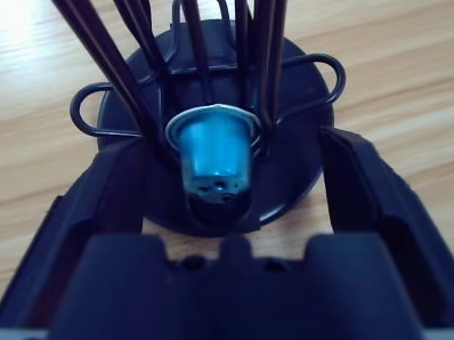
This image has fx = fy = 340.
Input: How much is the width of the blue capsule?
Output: 2.7 centimetres
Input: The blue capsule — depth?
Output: 11.7 centimetres
